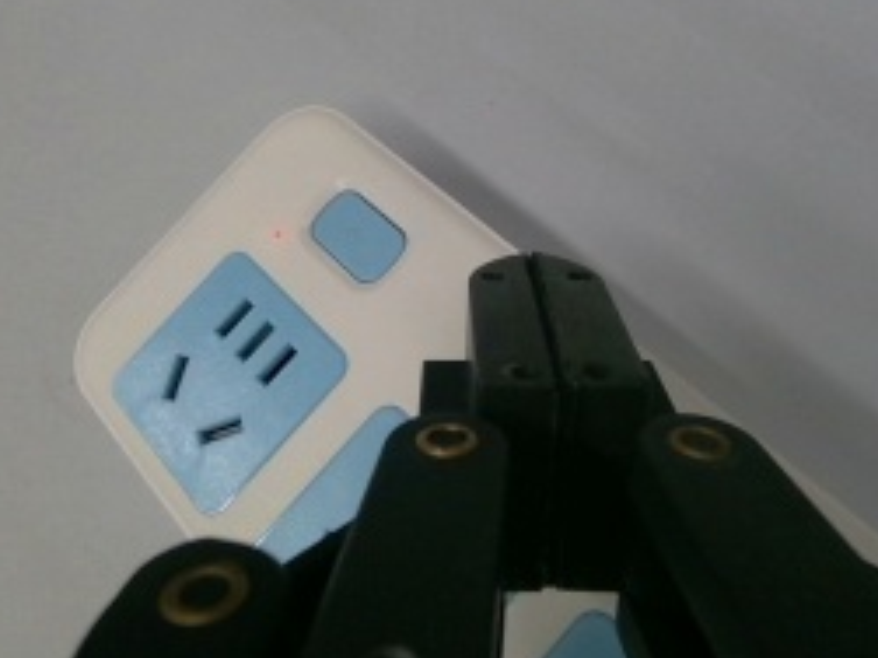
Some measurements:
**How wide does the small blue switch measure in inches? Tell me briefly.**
Best guess: 0.5 in.

